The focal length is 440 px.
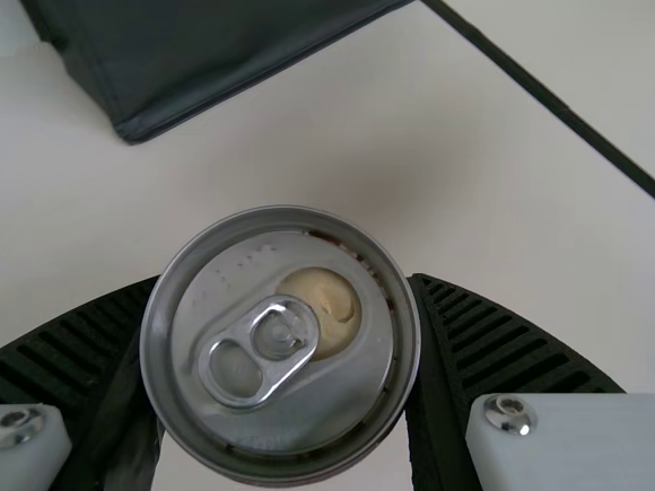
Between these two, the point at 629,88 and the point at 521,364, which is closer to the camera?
the point at 521,364

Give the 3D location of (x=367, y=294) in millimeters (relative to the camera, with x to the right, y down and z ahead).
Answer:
(9, 11, 98)

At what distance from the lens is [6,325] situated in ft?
0.784

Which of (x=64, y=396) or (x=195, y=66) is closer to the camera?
(x=64, y=396)

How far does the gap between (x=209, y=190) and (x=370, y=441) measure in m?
0.228

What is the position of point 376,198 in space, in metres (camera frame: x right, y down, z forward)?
(0.033, -0.032, 0.299)

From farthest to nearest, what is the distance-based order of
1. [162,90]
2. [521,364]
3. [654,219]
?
[654,219] → [162,90] → [521,364]

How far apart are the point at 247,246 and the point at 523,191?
0.268 metres

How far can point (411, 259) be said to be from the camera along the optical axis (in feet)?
0.935

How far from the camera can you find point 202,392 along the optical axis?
3.57 inches

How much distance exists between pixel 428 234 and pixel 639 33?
0.301 metres

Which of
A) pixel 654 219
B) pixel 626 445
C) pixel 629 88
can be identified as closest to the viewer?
pixel 626 445

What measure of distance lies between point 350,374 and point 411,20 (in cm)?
35.8

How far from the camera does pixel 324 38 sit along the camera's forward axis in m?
0.348

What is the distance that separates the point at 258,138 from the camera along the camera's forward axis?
306 millimetres

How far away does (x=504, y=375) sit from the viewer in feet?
0.268

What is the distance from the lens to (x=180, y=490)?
0.220 metres

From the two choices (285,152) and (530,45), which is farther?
(530,45)

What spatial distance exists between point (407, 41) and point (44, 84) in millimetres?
273

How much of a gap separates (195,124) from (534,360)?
277 mm

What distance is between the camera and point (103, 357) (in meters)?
0.088

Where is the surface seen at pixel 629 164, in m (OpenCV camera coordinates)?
(0.231, -0.062, 0.337)

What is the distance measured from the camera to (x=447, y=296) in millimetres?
110
